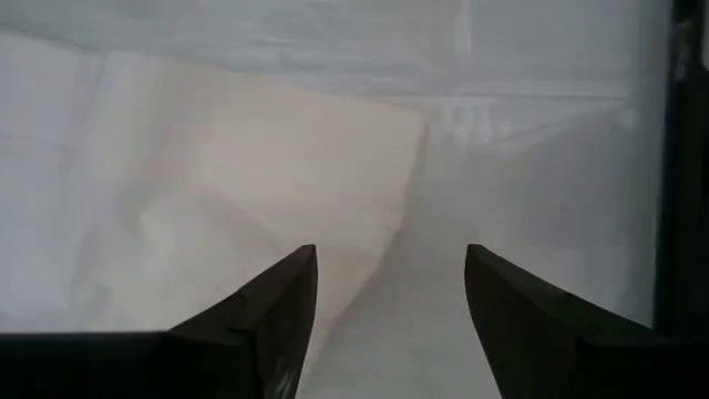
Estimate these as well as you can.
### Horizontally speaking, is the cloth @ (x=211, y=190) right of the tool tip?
no

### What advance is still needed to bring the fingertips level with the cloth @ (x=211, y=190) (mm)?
about 48mm

